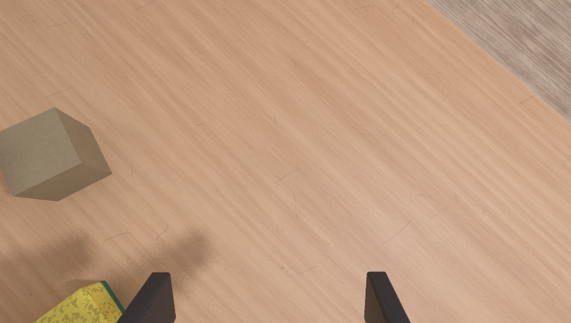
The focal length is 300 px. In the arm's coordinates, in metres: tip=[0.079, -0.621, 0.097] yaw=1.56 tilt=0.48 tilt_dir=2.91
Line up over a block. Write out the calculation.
Block: at (50, 157)
Going straight down, the gripper lands at: (262, 258)
Offset right in the picture ≈ -0.152 m
Offset up in the picture ≈ 0.076 m
Picture right, in the arm's axes = (cos(yaw), sin(yaw)) = (cos(1.56), sin(1.56)) = (0.011, 1.000)
Picture up, in the arm's axes = (-sin(yaw), cos(yaw)) = (-1.000, 0.011)
Move = offset right × picture right + offset up × picture up = -0.152 × (0.011, 1.000) + 0.076 × (-1.000, 0.011) = (-0.078, -0.151) m
Target = tip + move = (0.079, -0.621) + (-0.078, -0.151) = (0.001, -0.772) m
Length of the move = √((-0.078)² + (-0.151)²) = 0.170 m
Lined up before the move (within 0.02 m)? 0.170 ≥ 0.02, so no
